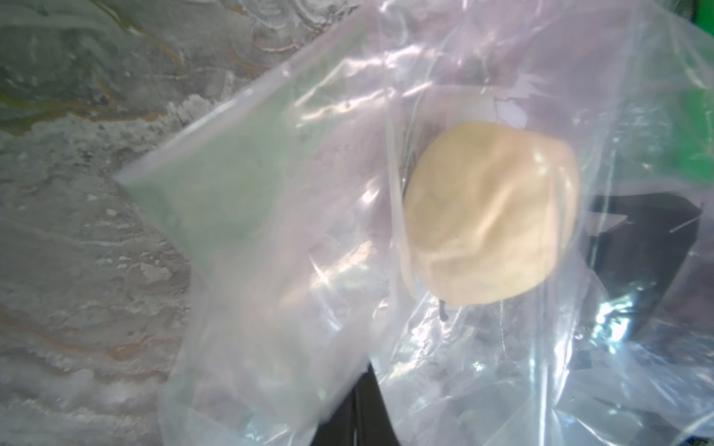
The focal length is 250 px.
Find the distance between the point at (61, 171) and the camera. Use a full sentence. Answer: Looking through the camera, the point at (61, 171) is about 8.4 cm away.
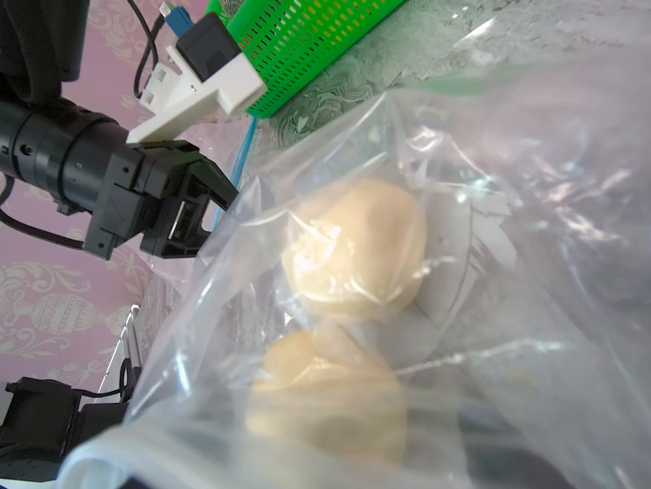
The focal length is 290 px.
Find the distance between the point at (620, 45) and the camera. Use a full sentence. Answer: Looking through the camera, the point at (620, 45) is about 12.2 cm away.
